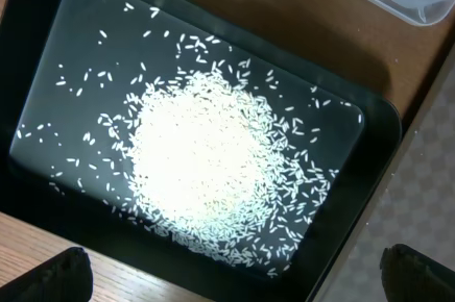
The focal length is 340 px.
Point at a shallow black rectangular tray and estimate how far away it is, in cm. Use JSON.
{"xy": [269, 299], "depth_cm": 27.7}
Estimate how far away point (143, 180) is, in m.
0.27
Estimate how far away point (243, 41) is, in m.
0.24
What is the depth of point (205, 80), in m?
0.26
